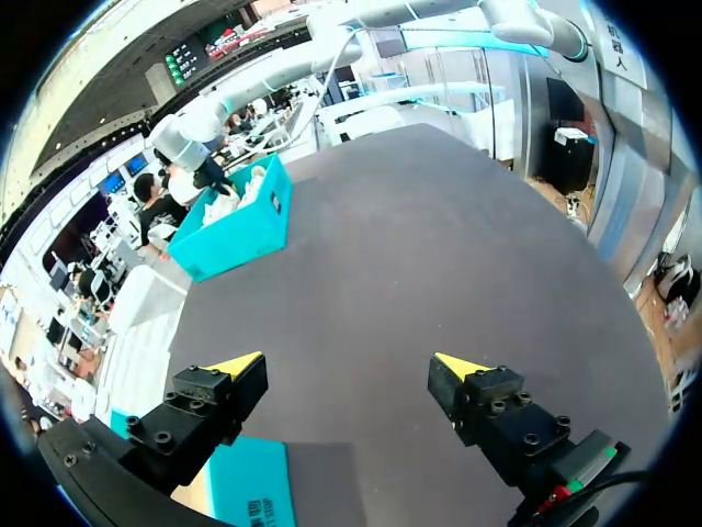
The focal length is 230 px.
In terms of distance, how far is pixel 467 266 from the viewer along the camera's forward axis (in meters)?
0.353

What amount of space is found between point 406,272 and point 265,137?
2.299 metres

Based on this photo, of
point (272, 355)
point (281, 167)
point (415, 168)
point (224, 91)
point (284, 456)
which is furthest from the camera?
point (281, 167)

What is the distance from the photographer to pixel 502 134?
139.2 cm

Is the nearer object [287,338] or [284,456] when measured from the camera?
[284,456]

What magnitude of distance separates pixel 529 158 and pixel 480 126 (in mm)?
529

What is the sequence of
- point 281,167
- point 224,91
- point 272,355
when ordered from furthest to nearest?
point 281,167, point 224,91, point 272,355

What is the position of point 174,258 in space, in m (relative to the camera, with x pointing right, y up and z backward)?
(-0.454, 0.027, -0.483)

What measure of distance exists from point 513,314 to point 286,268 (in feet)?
1.417

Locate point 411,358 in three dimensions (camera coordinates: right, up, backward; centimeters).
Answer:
(8.4, -11.9, -28.6)

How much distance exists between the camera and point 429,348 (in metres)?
0.287

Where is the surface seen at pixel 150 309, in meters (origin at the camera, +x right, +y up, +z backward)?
(-2.176, -0.441, -1.834)

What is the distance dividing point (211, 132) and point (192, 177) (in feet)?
3.437

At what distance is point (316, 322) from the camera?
369 millimetres

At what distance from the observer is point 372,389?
274 mm

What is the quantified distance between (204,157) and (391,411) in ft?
2.452

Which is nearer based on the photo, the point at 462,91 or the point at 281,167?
the point at 281,167

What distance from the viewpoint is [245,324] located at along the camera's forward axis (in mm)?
409

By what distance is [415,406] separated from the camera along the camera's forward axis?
0.242 metres

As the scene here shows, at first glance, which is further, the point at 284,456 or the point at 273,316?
the point at 273,316

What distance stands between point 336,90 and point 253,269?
3.463m

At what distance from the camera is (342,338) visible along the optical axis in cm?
33.7

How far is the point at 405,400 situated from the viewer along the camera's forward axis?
0.251 meters
